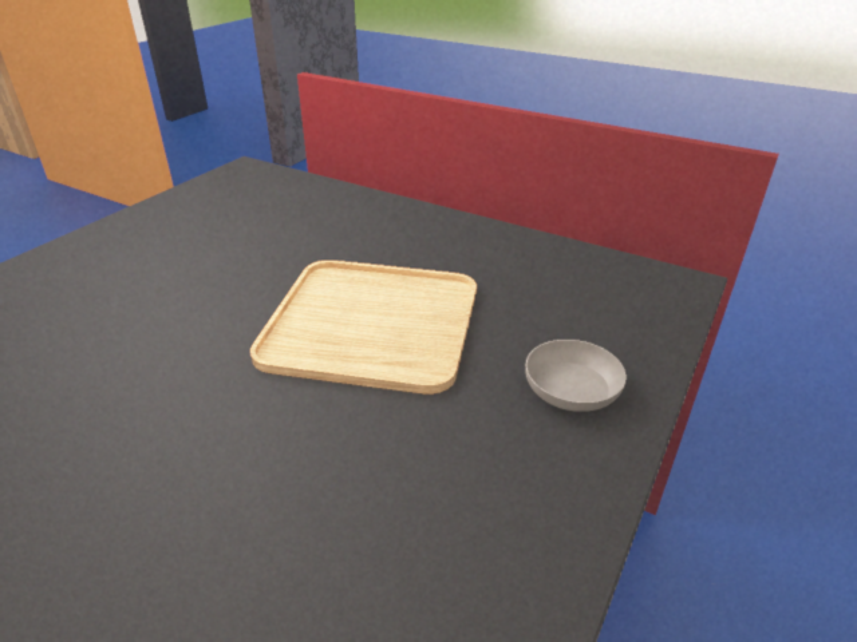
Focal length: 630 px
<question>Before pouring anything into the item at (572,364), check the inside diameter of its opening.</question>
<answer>approximately 4 inches</answer>
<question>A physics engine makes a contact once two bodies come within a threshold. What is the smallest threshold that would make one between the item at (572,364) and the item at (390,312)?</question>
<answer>approximately 3 inches</answer>
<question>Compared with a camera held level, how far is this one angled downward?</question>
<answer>approximately 35 deg</answer>
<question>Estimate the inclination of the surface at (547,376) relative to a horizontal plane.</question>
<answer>approximately 1 deg</answer>
